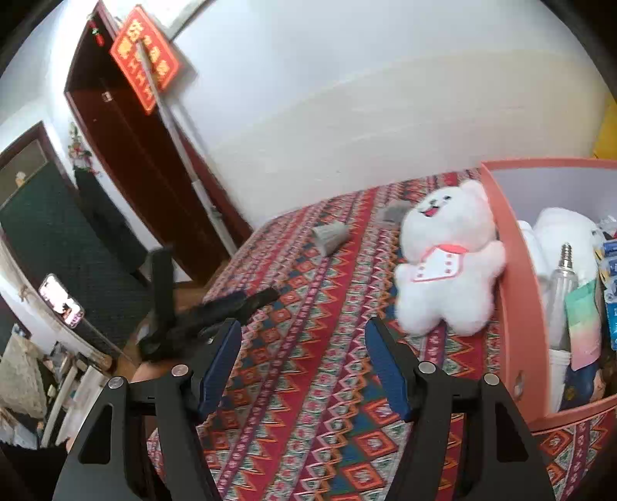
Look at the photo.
Along the camera's viewing axis, point (x=112, y=213) is 59.5 in out.
Relative to the camera, point (x=169, y=161) sits at a depth of 56.3 in.
The estimated depth of point (x=444, y=256) from the camera is 8.5 in.
